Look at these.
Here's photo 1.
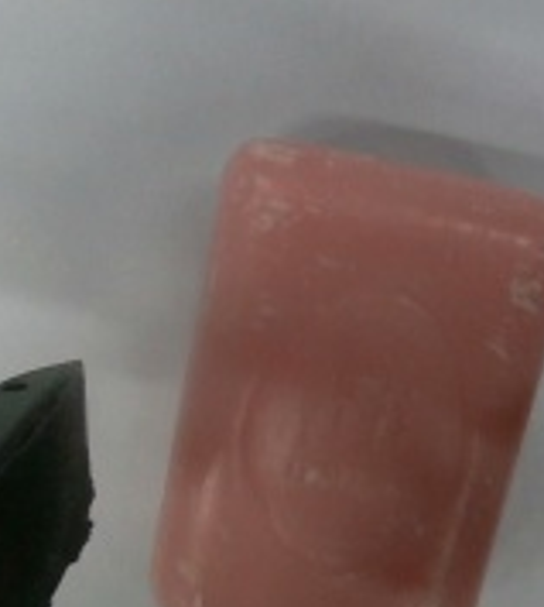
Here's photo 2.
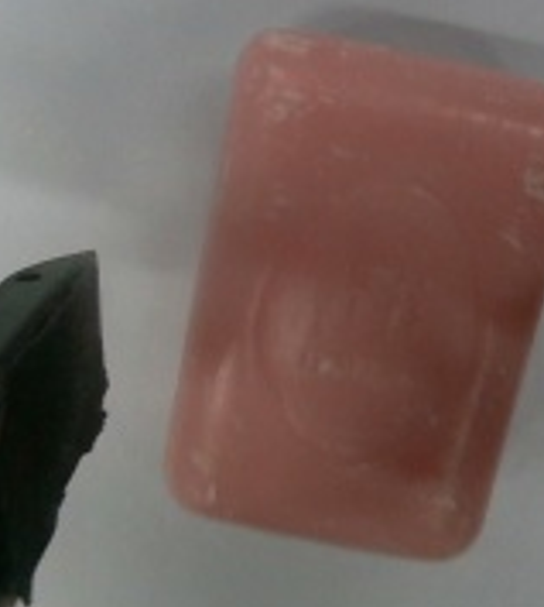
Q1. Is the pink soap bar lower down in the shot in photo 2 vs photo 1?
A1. No.

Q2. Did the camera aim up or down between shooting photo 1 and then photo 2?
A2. Down.

